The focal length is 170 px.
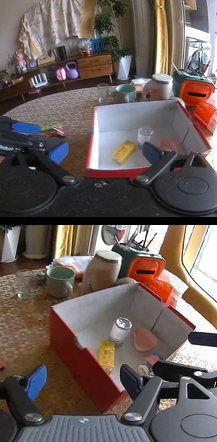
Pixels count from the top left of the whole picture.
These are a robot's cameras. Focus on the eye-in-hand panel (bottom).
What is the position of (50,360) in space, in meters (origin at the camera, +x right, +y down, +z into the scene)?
(-0.122, 0.058, 0.347)

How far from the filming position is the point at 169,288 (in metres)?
0.562

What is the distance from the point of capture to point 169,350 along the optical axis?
45.0 centimetres

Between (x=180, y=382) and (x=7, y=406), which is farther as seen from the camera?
(x=7, y=406)

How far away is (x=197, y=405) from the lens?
0.066 metres

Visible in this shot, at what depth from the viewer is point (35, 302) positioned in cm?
45.9

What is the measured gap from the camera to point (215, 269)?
7.105ft

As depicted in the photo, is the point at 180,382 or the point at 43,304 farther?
the point at 43,304

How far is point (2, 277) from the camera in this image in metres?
0.508

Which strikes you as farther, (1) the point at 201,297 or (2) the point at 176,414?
(1) the point at 201,297

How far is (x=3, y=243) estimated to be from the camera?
1.249m

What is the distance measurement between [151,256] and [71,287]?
0.316m

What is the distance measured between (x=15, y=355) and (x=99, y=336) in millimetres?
205

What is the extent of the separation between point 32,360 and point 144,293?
0.335 meters

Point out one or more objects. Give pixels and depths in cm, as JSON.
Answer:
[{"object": "yellow pack", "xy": [106, 355], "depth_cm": 35.2}, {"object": "yellow chair", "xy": [175, 240], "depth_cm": 89.1}, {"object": "shiny lid", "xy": [123, 322], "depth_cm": 38.1}, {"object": "green mug", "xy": [60, 281], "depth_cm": 43.9}, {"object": "large white jar", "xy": [103, 270], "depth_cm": 48.4}, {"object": "pink cup", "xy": [144, 339], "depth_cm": 42.6}]

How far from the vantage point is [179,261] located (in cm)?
96.1

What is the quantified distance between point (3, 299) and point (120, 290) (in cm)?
34.5

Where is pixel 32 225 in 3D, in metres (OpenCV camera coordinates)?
(-0.735, -1.110, 1.352)
